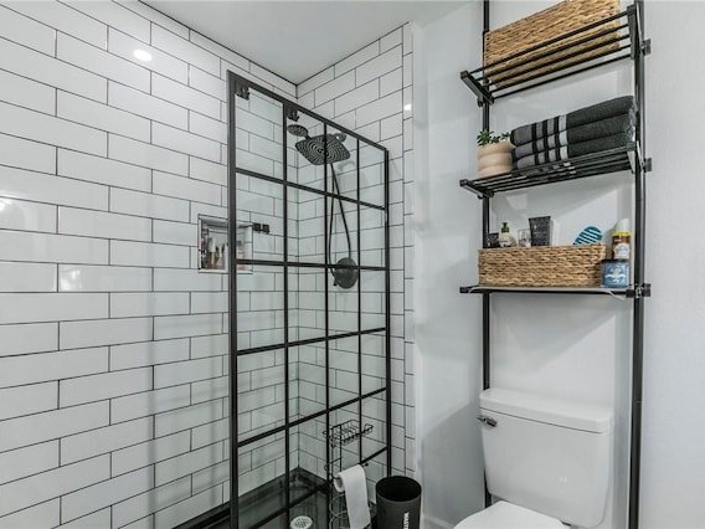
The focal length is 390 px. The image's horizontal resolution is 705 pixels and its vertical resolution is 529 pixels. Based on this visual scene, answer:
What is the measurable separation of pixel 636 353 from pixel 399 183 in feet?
3.62

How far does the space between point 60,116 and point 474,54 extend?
5.14ft

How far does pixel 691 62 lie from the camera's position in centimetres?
114

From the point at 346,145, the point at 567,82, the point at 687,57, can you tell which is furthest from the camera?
the point at 346,145

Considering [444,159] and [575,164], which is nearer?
[575,164]

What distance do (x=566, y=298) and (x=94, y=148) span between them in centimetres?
178

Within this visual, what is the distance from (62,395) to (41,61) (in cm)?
113

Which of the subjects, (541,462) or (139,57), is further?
(139,57)

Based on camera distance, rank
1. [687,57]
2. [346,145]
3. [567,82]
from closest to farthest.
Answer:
[687,57] < [567,82] < [346,145]

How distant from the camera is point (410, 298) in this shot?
1.72 m

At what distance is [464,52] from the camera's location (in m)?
1.63

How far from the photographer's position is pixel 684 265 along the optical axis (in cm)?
115

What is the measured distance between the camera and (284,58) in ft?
6.51

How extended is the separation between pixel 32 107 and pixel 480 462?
2.04m

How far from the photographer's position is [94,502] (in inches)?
56.3

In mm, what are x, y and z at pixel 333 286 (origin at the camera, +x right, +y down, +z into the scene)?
(-75, 86, 1574)

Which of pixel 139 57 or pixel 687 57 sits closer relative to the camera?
pixel 687 57

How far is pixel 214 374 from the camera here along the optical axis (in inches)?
70.9

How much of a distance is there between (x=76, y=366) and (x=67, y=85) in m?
0.98

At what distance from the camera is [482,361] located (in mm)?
1541

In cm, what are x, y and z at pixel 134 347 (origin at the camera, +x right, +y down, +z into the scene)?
(-84, 32, 154)

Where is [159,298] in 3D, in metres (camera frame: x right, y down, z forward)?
(-0.78, 0.14, 1.62)

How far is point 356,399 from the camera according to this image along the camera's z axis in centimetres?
166
